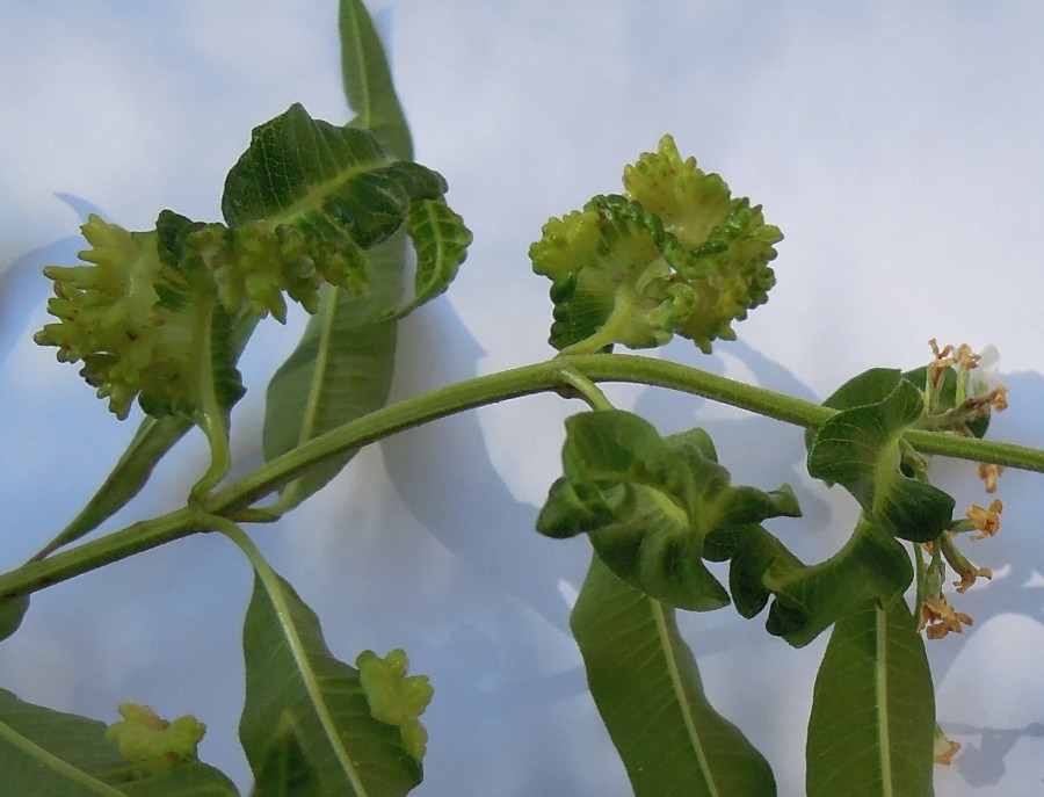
To pick up the flower cluster at (983, 522), how wide is it across? 1.2 centimetres
how big is the flower cluster at (983, 522) lengthwise 3.6 centimetres
